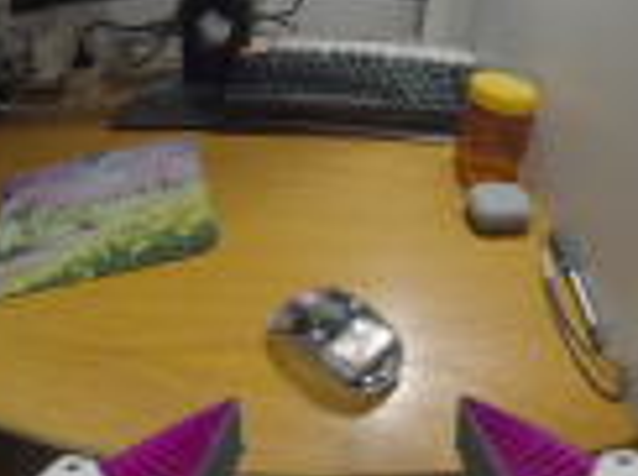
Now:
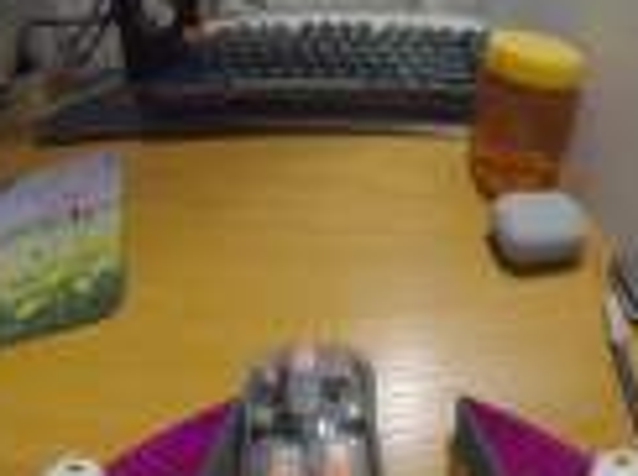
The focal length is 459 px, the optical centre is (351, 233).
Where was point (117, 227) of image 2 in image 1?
[204, 193]
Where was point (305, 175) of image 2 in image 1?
[338, 165]
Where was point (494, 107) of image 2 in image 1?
[473, 125]
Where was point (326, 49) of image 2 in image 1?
[352, 73]
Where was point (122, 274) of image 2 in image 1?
[215, 224]
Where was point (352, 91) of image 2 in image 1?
[372, 107]
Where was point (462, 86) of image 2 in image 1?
[452, 107]
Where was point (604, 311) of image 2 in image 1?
[540, 261]
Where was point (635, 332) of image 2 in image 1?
[562, 275]
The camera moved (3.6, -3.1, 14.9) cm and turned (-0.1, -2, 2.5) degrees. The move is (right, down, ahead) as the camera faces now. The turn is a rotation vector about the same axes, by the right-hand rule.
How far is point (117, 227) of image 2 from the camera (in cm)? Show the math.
Match in image 1: (204, 193)
Lens distortion: too large to triangulate
Depth ≈ 30.8 cm
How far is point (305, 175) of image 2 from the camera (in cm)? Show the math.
Match in image 1: (338, 165)
Lens distortion: small
Without the rotation = (338, 165) rotated by (0.1, 2, -2.5) degrees = (351, 164)
Disparity in x = 351 − 305 = 46 px
Pixels from centre = 351 − 351 = 0 px
Depth = (focal length × move right − pixels from centre × move ahead) / disparity = (459 × 3.6 − 0 × 14.9) / 46 = (1652.4 − 0) / 46 = 1652.4 / 46 = 35.9 cm
